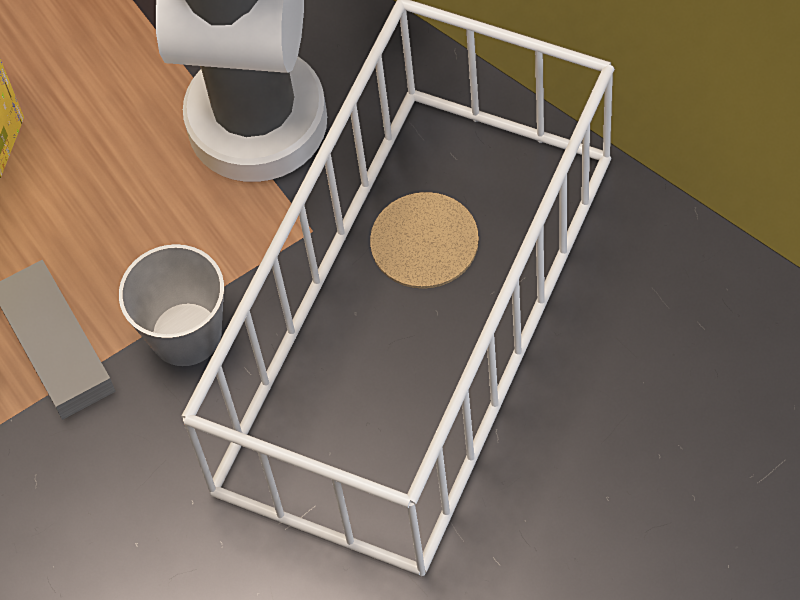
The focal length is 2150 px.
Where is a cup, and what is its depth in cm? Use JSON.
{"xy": [175, 302], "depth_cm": 178.2}
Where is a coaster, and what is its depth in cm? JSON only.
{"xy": [424, 240], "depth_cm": 179.9}
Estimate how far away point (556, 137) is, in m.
1.831
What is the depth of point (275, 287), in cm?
179.2
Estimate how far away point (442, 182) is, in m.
1.829
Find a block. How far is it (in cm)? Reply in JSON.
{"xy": [53, 340], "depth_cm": 175.4}
